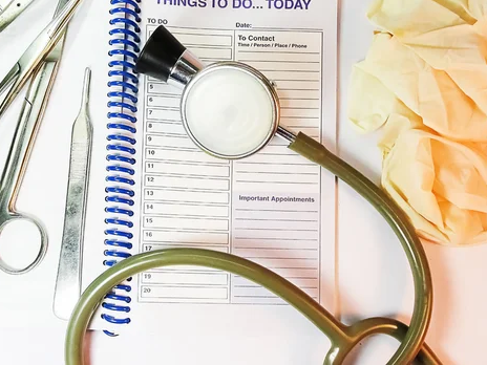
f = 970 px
Test: the stethoscope chest piece width greater than 2 cm? -> yes
Where along the depth axis is the blue spiral binding, counting from the camera? -> 46.1 cm
